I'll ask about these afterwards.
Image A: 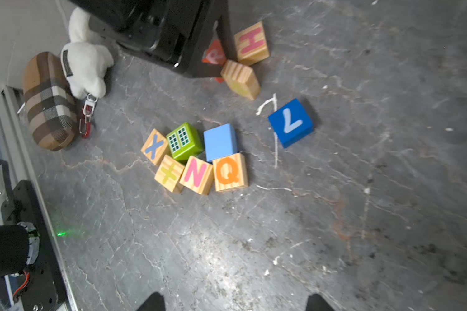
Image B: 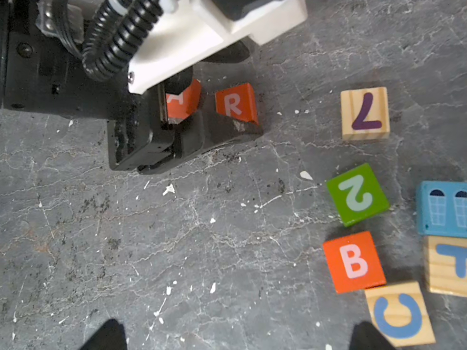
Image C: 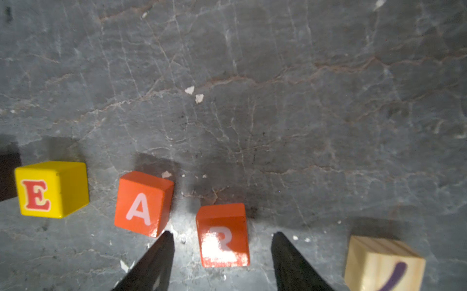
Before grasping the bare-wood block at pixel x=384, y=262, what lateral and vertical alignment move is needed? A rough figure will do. The sideways and vertical offset from the gripper's axis to the bare-wood block at pixel x=384, y=262 is 86 millimeters right and 4 millimeters down.
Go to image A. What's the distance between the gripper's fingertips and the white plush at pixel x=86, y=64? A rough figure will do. The gap from the gripper tips to the white plush at pixel x=86, y=64 is around 329 millimeters.
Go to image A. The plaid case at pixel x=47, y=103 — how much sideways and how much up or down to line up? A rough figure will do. The horizontal and vertical correction to target the plaid case at pixel x=47, y=103 is 267 millimeters left and 51 millimeters up.
